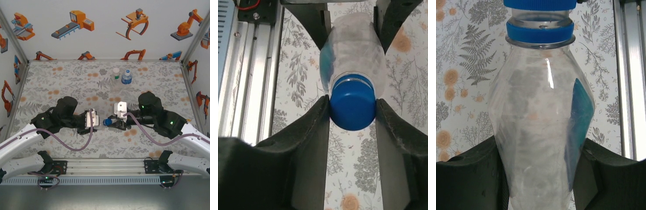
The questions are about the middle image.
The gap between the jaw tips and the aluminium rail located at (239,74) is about 34 centimetres.
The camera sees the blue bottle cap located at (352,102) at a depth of 14 centimetres.
